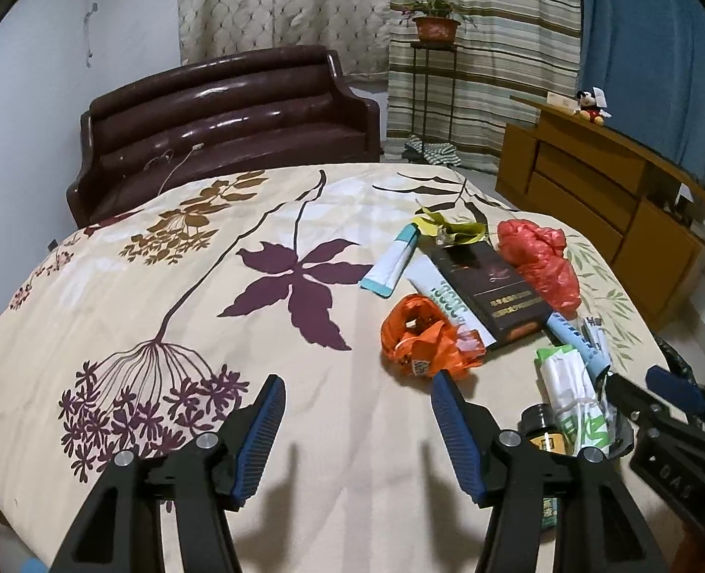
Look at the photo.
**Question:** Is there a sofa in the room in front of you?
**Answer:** Yes, there is a dark brown sofa at the back of the room.

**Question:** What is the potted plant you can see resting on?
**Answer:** A tall, thin dark stand

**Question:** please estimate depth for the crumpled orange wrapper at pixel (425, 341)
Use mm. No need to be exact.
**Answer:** about 148 mm

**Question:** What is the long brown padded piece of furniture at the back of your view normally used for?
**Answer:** Sitting on

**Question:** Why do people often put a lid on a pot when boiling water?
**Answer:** To heat it faster

